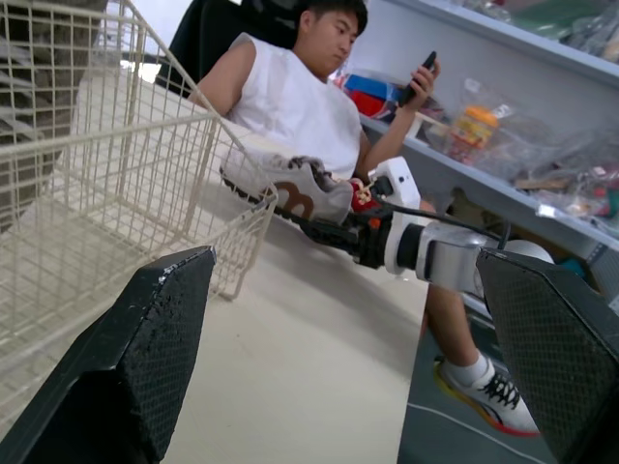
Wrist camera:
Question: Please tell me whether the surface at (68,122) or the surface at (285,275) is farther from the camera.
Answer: surface at (285,275)

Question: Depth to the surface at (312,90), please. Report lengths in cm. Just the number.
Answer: 115.1

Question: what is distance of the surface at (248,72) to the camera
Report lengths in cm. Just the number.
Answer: 107.8

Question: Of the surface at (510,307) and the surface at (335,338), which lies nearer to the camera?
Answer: surface at (510,307)

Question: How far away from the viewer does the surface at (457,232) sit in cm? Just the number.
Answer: 39.6

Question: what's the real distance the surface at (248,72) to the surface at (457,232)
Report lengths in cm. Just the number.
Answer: 87.8

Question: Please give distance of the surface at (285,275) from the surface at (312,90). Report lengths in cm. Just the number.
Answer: 87.0

